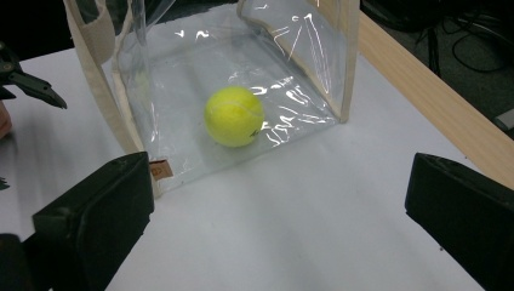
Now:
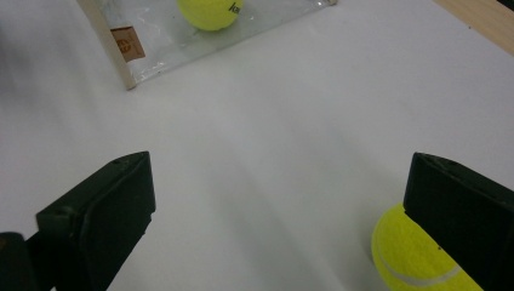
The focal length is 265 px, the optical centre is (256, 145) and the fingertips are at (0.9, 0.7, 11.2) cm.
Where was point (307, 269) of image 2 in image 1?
out of view
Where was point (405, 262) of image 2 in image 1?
out of view
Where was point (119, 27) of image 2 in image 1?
[155, 160]
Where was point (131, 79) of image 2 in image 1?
[157, 190]
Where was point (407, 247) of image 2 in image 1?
out of view
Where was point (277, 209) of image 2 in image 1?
out of view
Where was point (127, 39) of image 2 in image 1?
[160, 167]
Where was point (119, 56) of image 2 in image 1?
[151, 177]
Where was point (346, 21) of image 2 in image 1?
[353, 138]
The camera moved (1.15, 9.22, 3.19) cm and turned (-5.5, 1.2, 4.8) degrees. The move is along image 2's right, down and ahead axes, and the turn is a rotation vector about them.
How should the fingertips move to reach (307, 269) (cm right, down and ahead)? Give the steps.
In image 1: out of view, so can't triangulate
Depth by eye ≈ 18.6 cm
Right of the camera = (x - centre x) · depth / focal length = (307 - 256) · 18.6 / 265 = 3.6 cm
Down from the camera = (y - centre y) · depth / focal length = (269 - 145) · 18.6 / 265 = 8.7 cm
Offset = (right, down, depth) - fingertips = (3.6, 8.7, 18.6) - (0.9, 0.7, 11.2) = (2.7, 8.0, 7.4) cm
Would the fingertips close on that exact spot? no
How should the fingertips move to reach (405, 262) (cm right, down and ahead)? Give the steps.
In image 1: out of view, so can't triangulate
Depth by eye ≈ 14.1 cm
Right of the camera = (x - centre x) · depth / focal length = (405 - 256) · 14.1 / 265 = 7.9 cm
Down from the camera = (y - centre y) · depth / focal length = (262 - 145) · 14.1 / 265 = 6.2 cm
Offset = (right, down, depth) - fingertips = (7.9, 6.2, 14.1) - (0.9, 0.7, 11.2) = (7.0, 5.5, 2.9) cm
Would the fingertips close on that exact spot? no
